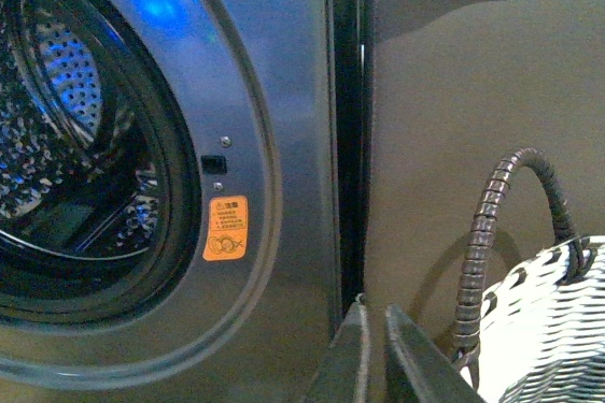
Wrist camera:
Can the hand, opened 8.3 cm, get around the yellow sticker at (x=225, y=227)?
Yes
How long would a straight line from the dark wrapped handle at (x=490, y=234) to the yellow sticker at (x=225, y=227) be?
21.5 cm
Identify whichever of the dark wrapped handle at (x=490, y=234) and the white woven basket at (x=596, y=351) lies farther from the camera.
The white woven basket
